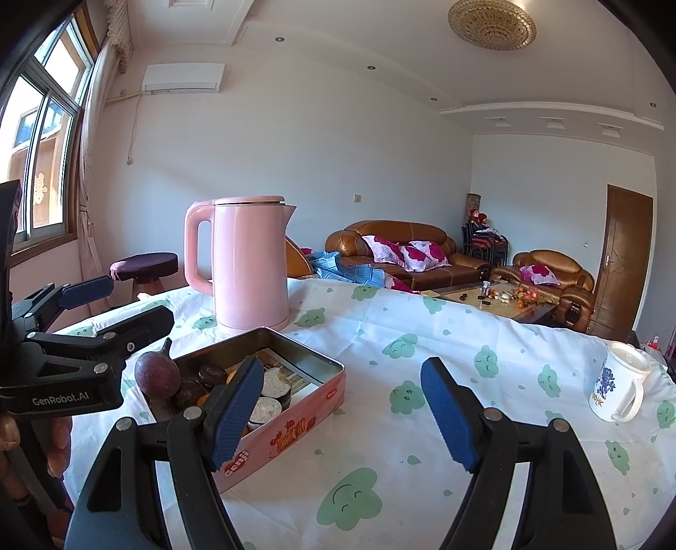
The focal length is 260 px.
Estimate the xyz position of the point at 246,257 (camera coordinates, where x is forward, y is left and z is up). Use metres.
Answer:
(0.387, 0.149, 0.054)

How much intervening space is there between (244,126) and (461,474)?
9.133ft

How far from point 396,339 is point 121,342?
0.388m

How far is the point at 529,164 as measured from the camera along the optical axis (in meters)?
3.050

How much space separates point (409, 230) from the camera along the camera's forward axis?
10.417 feet

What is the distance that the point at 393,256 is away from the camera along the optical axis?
8.254 feet

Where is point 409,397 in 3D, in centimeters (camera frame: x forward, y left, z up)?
(29.4, -8.4, -13.1)

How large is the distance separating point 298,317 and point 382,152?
10.264 ft

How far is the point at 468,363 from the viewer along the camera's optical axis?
364 mm

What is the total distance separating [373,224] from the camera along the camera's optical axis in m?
2.920

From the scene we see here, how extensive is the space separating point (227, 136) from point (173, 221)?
3.122ft

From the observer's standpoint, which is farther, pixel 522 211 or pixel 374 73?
pixel 522 211

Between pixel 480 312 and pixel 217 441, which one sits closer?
pixel 217 441

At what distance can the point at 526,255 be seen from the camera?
313.3cm

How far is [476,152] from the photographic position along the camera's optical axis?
3.841 meters

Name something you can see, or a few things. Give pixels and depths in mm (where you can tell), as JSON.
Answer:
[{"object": "white mug", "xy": [617, 381]}, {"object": "worktop", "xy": [423, 339], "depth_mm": 413}, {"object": "window", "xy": [47, 140]}]

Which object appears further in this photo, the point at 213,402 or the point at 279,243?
the point at 279,243

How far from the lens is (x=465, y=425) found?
71mm
